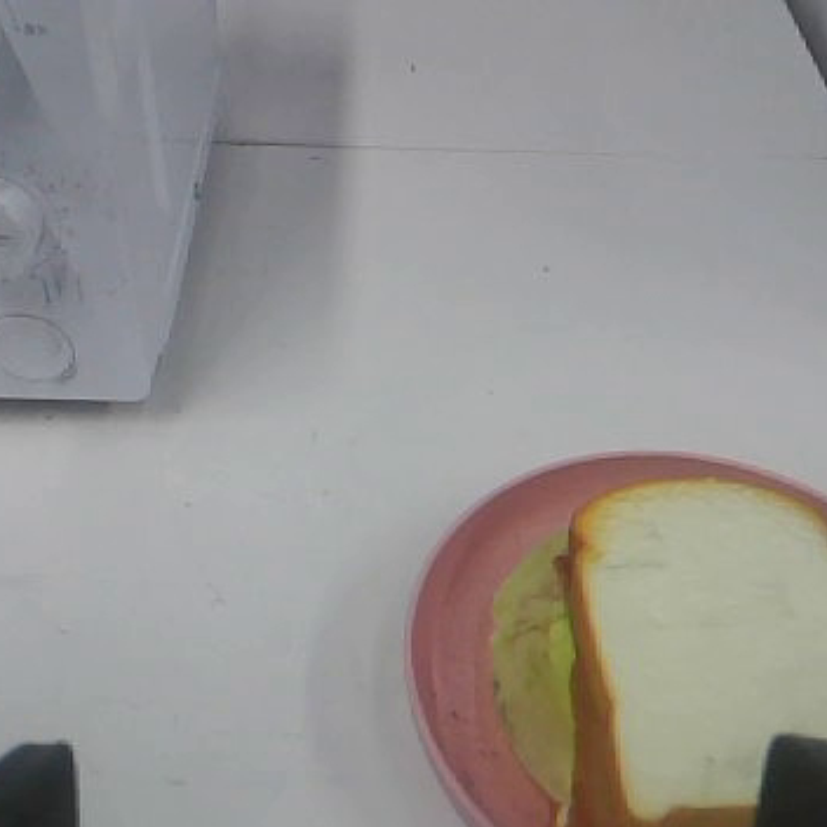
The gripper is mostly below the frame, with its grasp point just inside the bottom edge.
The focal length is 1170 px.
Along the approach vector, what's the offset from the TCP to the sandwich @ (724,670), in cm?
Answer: 24.2 centimetres
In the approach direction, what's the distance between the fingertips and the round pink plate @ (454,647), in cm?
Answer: 29.5 centimetres
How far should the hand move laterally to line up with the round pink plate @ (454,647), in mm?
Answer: right: 20 millimetres
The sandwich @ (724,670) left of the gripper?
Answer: no
